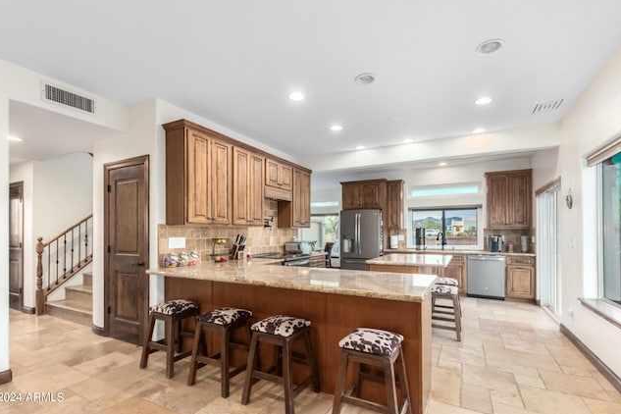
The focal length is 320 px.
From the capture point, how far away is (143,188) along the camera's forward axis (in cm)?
364

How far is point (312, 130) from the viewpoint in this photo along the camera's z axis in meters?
4.80

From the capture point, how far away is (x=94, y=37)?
2.45 m

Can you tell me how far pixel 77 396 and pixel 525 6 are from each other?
170 inches

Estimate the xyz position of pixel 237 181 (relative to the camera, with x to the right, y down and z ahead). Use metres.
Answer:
(-0.99, -0.36, 4.39)

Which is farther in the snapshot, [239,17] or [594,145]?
[594,145]

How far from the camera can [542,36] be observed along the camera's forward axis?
7.99 ft

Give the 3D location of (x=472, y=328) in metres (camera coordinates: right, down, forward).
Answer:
(2.18, 1.63, 4.35)

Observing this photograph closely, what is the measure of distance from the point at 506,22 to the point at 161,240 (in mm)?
3722

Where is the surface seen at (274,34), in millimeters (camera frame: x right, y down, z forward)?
(-274, -1297, 2422)

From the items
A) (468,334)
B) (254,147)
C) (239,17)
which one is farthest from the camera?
(254,147)

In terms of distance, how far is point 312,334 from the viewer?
8.69 feet

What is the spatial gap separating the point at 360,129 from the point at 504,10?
2592 mm

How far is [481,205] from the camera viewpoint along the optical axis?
696cm

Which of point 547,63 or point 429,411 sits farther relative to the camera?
point 547,63

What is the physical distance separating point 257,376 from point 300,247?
3711 millimetres

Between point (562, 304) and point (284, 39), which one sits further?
point (562, 304)

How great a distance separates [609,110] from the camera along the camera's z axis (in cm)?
284

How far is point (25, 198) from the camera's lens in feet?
17.6

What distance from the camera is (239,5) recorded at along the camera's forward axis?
6.89 ft

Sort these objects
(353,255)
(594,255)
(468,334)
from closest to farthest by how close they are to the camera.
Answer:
(594,255) < (468,334) < (353,255)

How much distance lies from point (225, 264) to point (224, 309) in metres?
1.10

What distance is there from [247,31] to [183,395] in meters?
2.85
